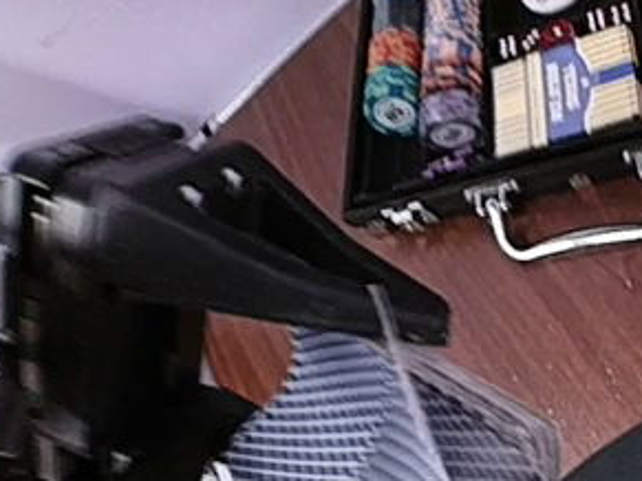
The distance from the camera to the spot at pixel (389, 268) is 18.0 cm.
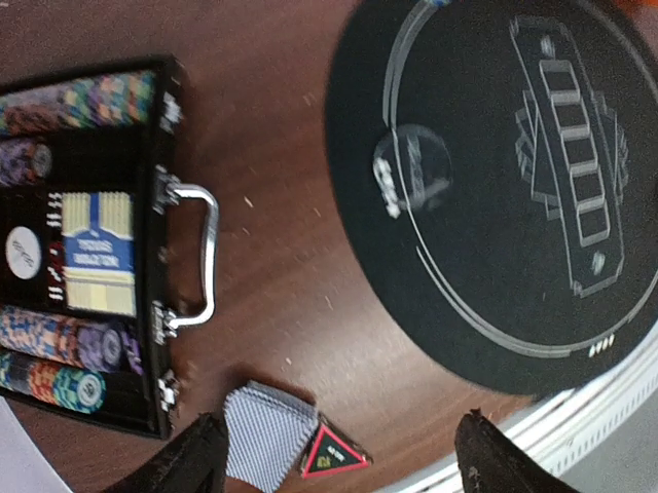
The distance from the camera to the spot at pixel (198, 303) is 25.0 cm.
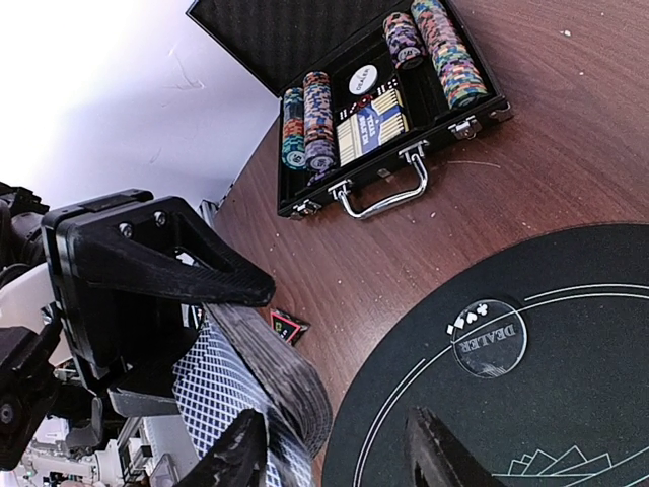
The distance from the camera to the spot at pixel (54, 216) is 11.2 cm.
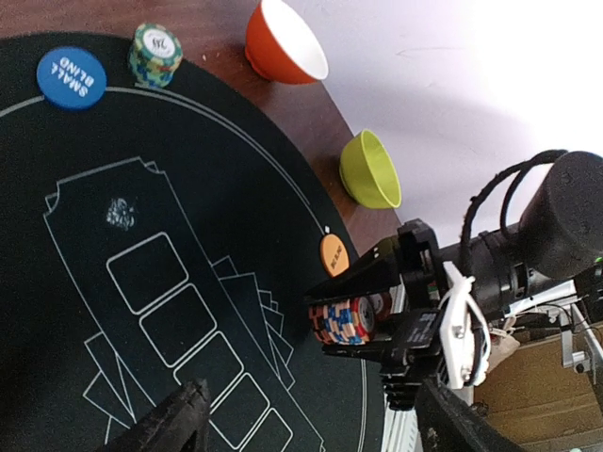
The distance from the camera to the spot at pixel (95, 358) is 12.2 cm.
